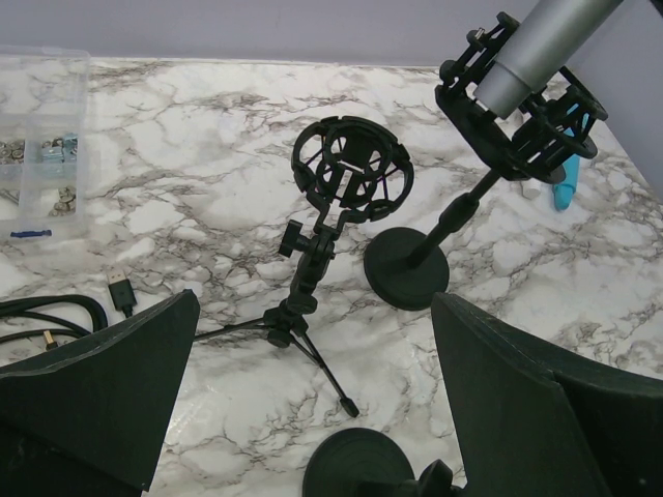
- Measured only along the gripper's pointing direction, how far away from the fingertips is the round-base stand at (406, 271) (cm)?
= 21.5
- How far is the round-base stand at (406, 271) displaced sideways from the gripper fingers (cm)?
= 9.3 to the right
